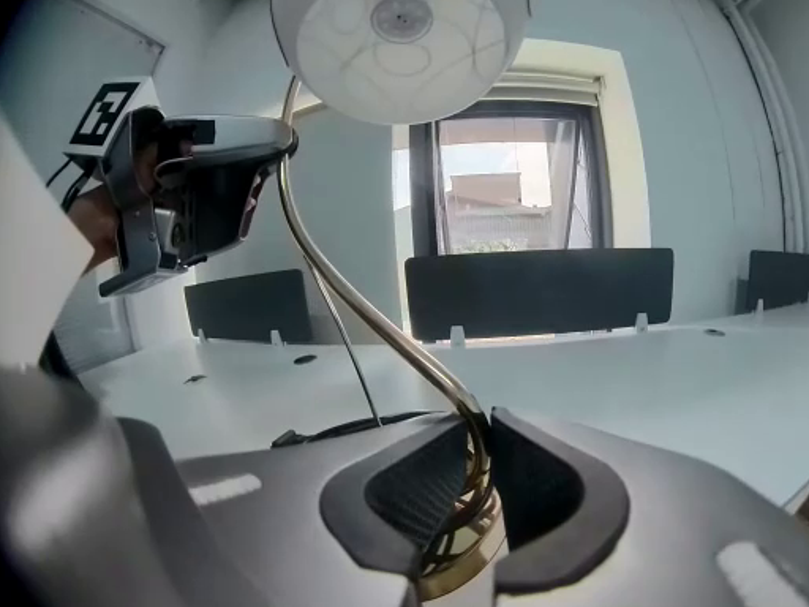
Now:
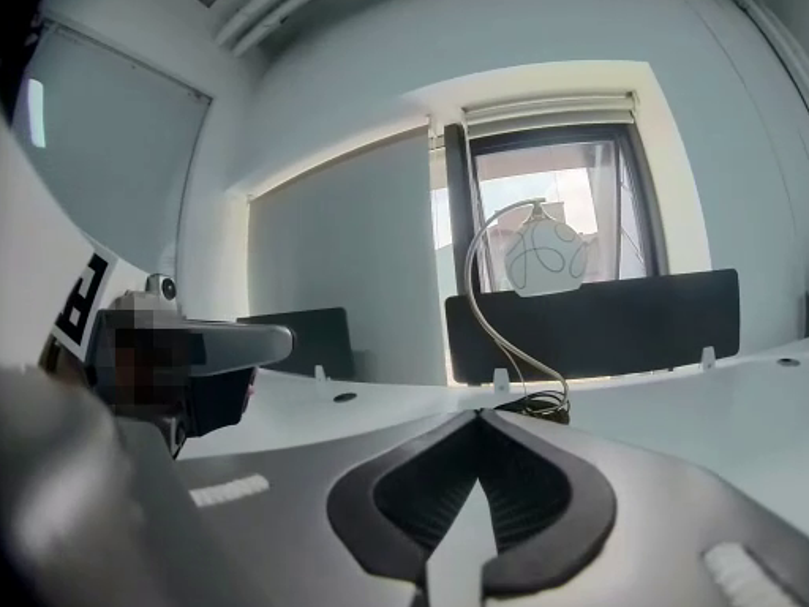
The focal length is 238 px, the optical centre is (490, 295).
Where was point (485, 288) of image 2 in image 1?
[441, 251]
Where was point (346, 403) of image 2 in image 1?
[307, 365]
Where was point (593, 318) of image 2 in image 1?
[541, 282]
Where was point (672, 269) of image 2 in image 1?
[616, 243]
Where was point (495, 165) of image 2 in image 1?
[458, 131]
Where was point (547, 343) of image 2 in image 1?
[499, 304]
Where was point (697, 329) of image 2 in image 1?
[634, 298]
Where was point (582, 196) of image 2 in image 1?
[539, 169]
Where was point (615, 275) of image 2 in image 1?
[563, 245]
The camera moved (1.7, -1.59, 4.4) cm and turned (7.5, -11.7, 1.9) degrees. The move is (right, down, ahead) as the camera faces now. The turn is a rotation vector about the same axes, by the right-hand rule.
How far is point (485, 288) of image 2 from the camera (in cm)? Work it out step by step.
In image 1: (441, 251)
Lens distortion: small
Without the rotation = (441, 251) rotated by (-7.5, 11.7, -1.9) degrees = (490, 284)
Shift in x = 490 - 485 = 5 px, too small to triangulate
Estimated depth: about 93.4 cm
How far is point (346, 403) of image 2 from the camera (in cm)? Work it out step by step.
In image 1: (307, 365)
Lens distortion: too large to triangulate
Estimated depth: about 53.4 cm
